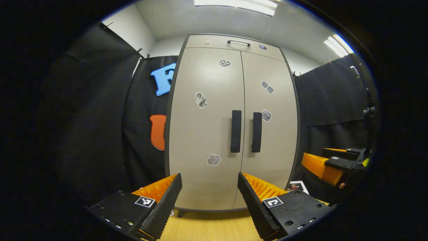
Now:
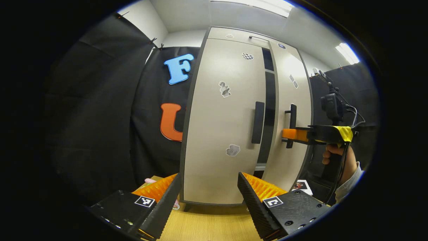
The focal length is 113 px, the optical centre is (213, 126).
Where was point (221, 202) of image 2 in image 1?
[210, 209]
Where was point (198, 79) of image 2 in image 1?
[176, 91]
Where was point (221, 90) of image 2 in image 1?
[197, 102]
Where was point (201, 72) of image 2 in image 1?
[178, 84]
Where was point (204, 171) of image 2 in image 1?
[188, 180]
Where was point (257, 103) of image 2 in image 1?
[233, 111]
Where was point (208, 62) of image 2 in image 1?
[184, 73]
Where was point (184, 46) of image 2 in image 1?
[170, 55]
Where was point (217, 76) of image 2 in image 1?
[194, 87]
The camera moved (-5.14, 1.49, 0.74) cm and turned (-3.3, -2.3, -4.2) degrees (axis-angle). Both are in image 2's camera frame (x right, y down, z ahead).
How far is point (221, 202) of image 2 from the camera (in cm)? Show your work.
Match in image 1: (210, 209)
Lens distortion: too large to triangulate
Depth by eye ≈ 33.2 cm
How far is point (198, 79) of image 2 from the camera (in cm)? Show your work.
Match in image 1: (176, 91)
Lens distortion: too large to triangulate
Depth by eye ≈ 32.3 cm
